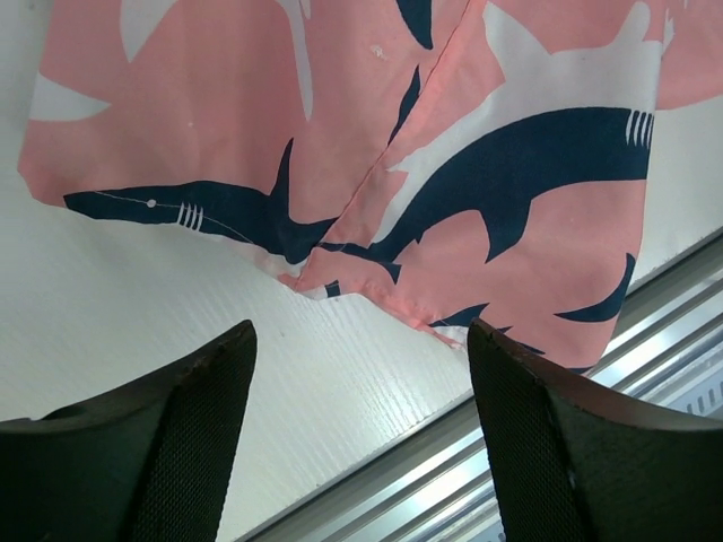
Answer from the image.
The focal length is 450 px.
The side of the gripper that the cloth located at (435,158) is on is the right.
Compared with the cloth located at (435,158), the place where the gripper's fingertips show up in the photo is lower.
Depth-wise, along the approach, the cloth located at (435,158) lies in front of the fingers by 10.0 centimeters.
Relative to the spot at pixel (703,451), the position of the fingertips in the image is higher.
